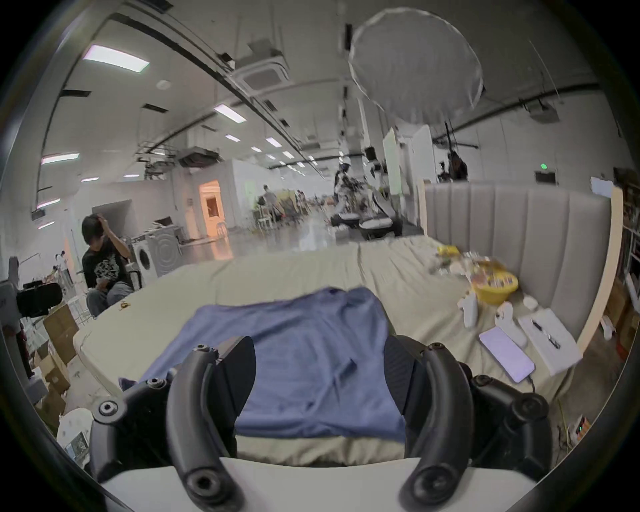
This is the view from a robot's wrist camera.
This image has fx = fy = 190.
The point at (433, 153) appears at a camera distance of 210 centimetres.
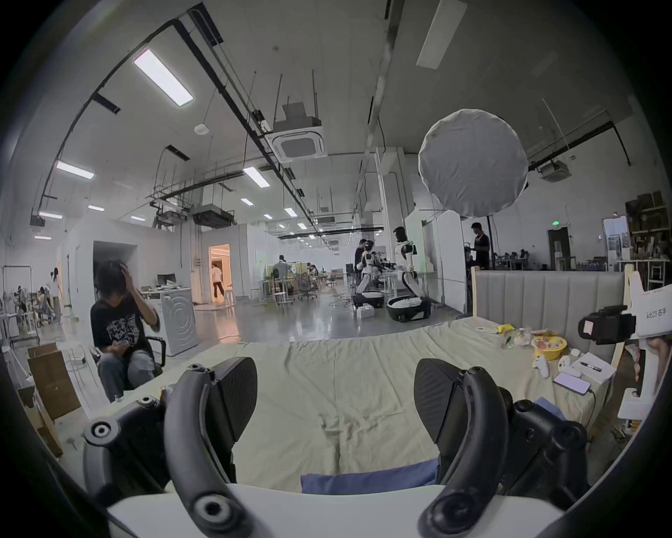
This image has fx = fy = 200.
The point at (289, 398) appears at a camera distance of 63 centimetres.
